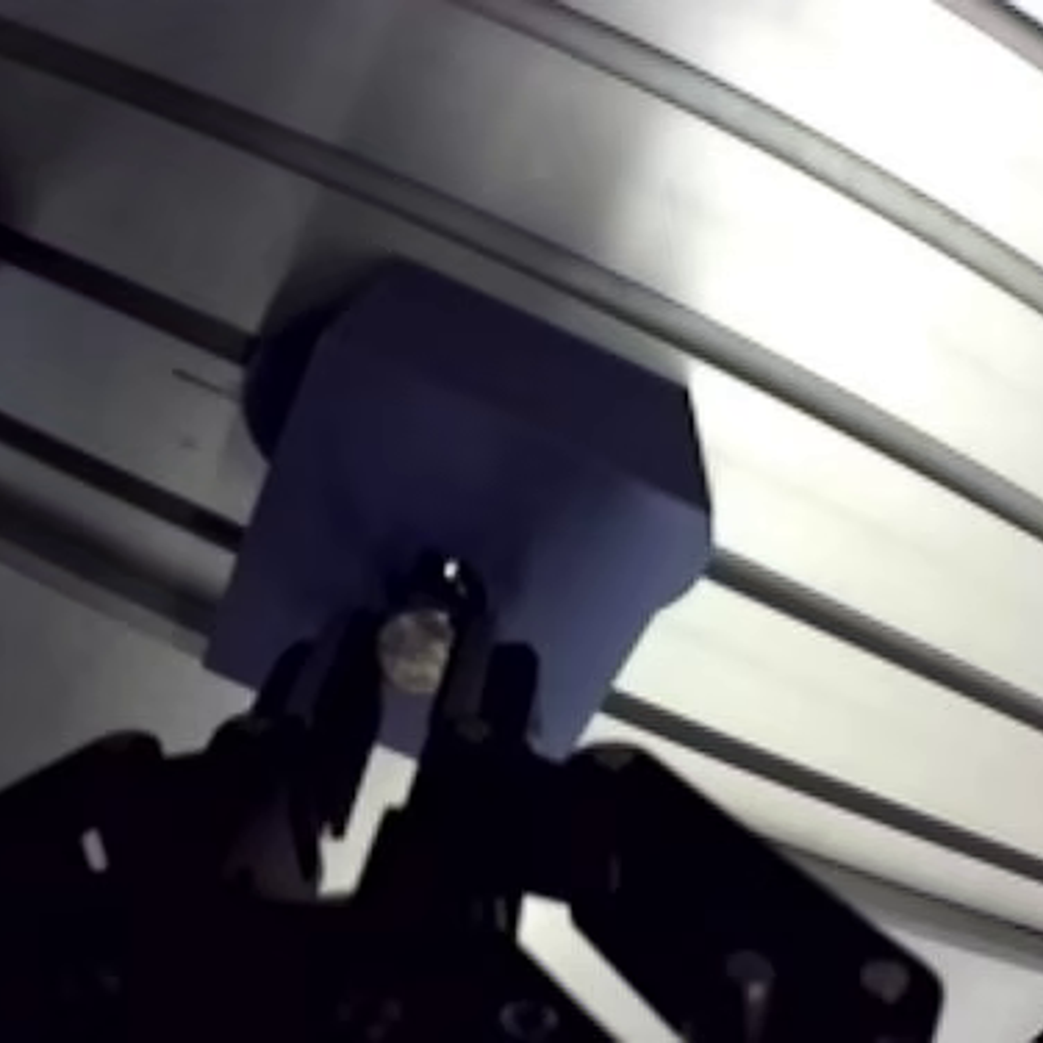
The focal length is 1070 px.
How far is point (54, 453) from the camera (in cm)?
26.2
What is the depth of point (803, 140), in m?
0.226
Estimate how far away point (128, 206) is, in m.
0.227
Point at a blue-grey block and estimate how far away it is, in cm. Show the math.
Position in the image: (489, 447)
Edge pixels: (271, 461), (706, 562)
Apparent size = sqrt((706 - 271)^2 + (562 - 461)^2) = 447 px
True size ≈ 7.7 cm
Distance from the camera = focal length * true size / apparent size = 1070 * 7.7 / 447 = 18.4 cm
